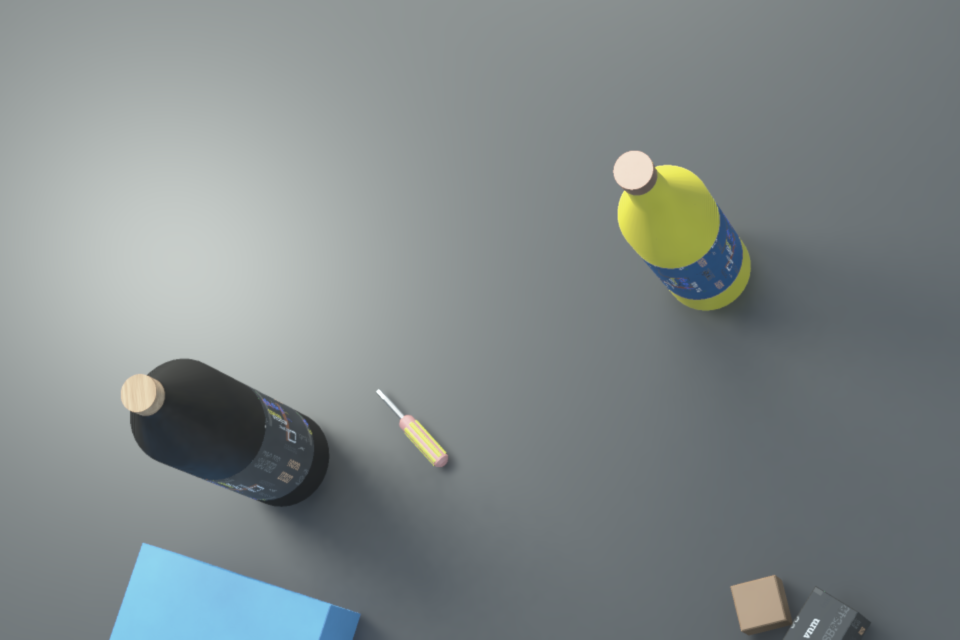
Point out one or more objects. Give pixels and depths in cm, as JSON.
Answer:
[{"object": "bottle", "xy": [680, 232], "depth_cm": 174.3}, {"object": "screwdriver", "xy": [418, 434], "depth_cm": 197.1}]

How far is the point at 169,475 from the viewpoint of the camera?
6.714ft

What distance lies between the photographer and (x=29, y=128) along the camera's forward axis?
217.1 centimetres

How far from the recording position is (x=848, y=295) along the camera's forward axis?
1905mm

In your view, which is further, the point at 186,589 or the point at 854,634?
the point at 186,589

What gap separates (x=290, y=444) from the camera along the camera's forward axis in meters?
1.915

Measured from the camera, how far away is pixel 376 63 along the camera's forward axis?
2.081m

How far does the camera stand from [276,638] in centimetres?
189.8

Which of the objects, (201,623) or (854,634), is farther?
(201,623)

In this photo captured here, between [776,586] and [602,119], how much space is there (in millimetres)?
457

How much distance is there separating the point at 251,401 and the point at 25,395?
358mm

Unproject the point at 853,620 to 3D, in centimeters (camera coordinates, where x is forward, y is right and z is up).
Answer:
(175.6, 29.5, -23.7)

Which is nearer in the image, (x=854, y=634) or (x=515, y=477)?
(x=854, y=634)

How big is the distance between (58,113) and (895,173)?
0.811 meters

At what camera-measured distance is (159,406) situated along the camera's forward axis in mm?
1735

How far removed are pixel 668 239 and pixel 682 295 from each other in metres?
0.157

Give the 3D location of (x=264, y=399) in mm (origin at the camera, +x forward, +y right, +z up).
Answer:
(1886, -183, -67)

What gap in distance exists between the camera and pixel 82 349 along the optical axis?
6.893 feet
